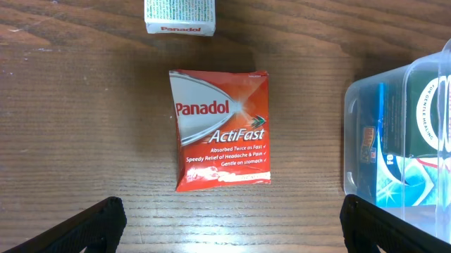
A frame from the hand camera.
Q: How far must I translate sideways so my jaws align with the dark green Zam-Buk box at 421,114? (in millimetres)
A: right by 134 millimetres
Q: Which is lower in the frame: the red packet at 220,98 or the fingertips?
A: the fingertips
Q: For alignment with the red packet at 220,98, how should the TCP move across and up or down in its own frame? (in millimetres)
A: left by 4 millimetres; up by 21 millimetres
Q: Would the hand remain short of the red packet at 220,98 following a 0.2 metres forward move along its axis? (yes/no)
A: no
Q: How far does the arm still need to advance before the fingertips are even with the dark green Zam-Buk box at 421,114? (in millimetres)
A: 73 millimetres
